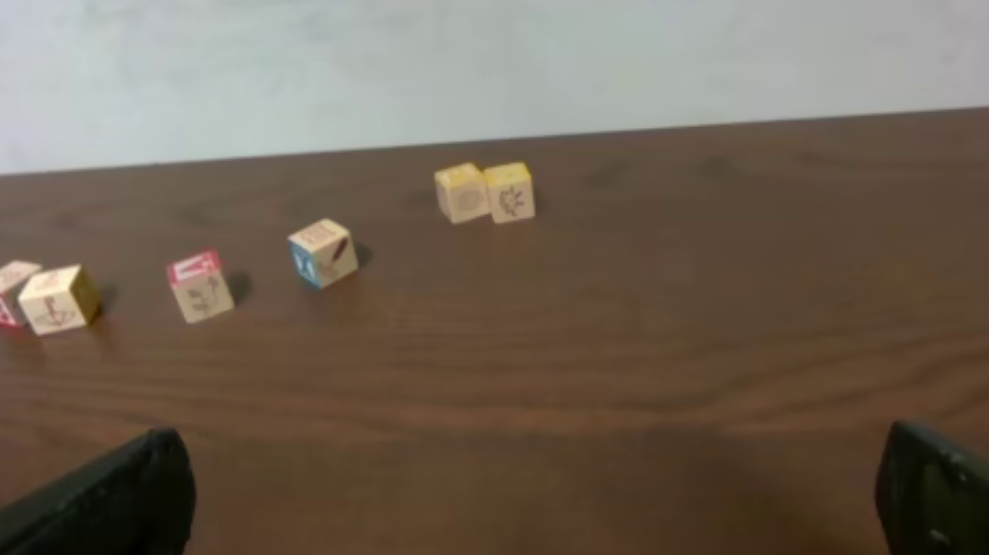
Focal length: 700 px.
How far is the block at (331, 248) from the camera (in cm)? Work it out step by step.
True span ≈ 3.8 cm
Edge pixels: (296, 266), (352, 238)
Span in the image = √((352 - 296)² + (266 - 238)²) = 63 px
Distance = focal length · true span / span in the image = 700 · 3.8 / 63 = 42.2 cm
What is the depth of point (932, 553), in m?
0.083
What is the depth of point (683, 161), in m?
0.541
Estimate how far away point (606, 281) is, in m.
0.418
